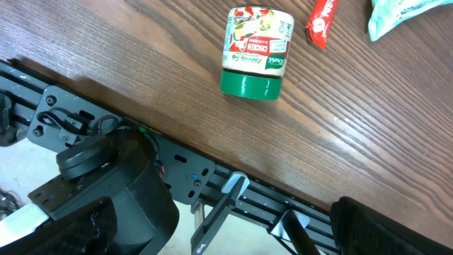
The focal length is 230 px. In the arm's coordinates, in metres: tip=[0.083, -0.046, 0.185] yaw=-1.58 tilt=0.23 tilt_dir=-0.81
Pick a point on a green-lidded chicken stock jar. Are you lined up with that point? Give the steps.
Green-lidded chicken stock jar: pixel (260, 25)
Going straight down, the gripper lands at: (200, 106)
Gap right in the picture ≈ 0.052 m
Gap up in the picture ≈ 0.088 m
Picture right, in the arm's axes = (cos(yaw), sin(yaw)) = (cos(-1.58), sin(-1.58)) = (-0.009, -1.000)
Picture up, in the arm's axes = (-sin(yaw), cos(yaw)) = (1.000, -0.009)
Move = gap right × picture right + gap up × picture up = 0.052 × (-0.009, -1.000) + 0.088 × (1.000, -0.009) = (0.088, -0.053) m
New position = tip + move = (0.083, -0.046) + (0.088, -0.053) = (0.171, -0.099) m
Distance to move = √(0.088² + (-0.053)²) = 0.103 m
Lined up (within 0.02 m)? 0.103 ≥ 0.02, so no
